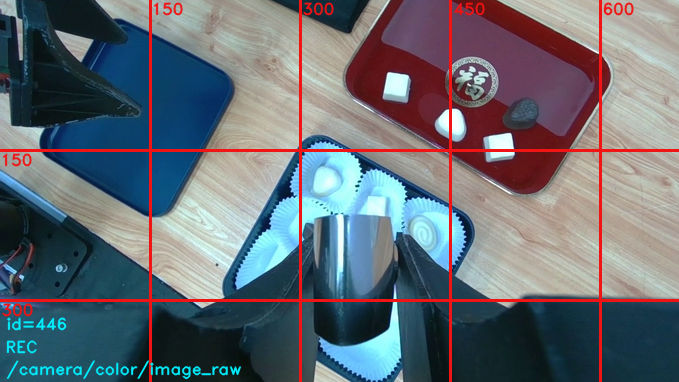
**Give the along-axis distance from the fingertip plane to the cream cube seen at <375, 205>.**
approx. 151 millimeters

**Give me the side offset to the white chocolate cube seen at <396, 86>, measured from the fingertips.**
40 millimeters to the right

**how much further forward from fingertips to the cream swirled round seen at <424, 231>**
approx. 130 millimeters

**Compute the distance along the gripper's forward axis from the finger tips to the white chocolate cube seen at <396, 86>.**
approx. 252 millimeters

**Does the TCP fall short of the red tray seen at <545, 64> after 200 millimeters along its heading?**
yes

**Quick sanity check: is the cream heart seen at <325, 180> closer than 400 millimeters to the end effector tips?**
yes

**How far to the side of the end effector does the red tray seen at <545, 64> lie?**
197 millimeters to the right

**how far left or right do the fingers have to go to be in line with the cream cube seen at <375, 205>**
18 millimeters to the right

